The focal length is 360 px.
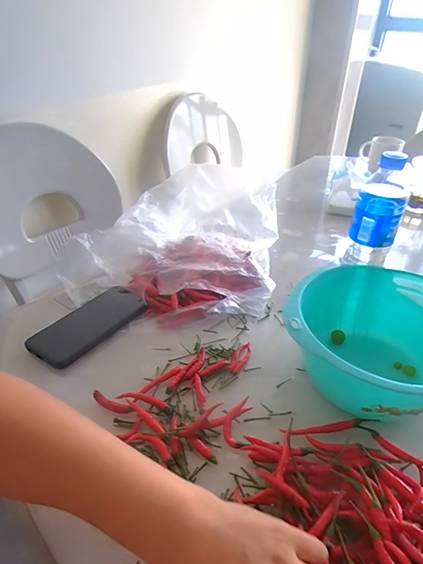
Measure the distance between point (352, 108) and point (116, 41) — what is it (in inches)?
63.58

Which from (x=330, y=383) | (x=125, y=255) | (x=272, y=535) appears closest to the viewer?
(x=272, y=535)

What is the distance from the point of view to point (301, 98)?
1.929m

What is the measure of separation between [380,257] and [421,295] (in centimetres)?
7.6

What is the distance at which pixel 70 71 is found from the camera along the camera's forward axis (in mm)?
788

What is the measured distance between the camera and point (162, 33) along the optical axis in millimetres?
1008

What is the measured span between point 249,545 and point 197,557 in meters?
0.035

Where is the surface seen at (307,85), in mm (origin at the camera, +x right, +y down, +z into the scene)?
(499, -998, 1922)

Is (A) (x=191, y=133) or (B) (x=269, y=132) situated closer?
(A) (x=191, y=133)

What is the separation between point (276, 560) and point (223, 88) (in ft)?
4.964

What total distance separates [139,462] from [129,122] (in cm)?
112.1

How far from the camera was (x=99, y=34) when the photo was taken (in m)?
0.776

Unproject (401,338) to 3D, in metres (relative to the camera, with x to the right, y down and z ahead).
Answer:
(0.270, 0.080, 0.487)

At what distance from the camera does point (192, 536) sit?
0.221 m

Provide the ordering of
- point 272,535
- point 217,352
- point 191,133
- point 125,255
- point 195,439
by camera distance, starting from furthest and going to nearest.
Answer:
point 191,133, point 125,255, point 217,352, point 195,439, point 272,535

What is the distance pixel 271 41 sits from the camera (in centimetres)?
148.1

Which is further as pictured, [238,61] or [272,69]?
[272,69]

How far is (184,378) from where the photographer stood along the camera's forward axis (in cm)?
43.8

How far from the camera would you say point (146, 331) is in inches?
20.29

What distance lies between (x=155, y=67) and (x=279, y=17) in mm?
687

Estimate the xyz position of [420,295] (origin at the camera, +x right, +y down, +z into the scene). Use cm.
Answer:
(27.6, 1.9, 45.7)

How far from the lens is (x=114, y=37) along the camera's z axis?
834mm
